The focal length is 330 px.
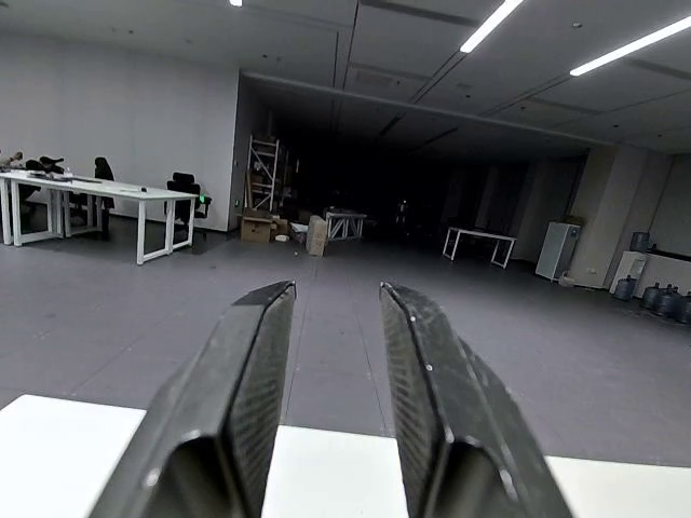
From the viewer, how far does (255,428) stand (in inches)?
2.51

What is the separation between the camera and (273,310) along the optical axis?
0.251 feet

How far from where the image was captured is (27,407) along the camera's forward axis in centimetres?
44.2

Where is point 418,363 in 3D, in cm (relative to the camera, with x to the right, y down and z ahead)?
(1.4, 1.7, 6.3)

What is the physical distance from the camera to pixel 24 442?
15.27 inches

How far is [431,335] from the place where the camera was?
0.07 m

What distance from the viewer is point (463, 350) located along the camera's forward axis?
0.07 m

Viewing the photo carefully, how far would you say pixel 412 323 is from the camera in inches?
2.78

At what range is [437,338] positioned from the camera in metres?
0.07

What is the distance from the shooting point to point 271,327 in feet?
0.24
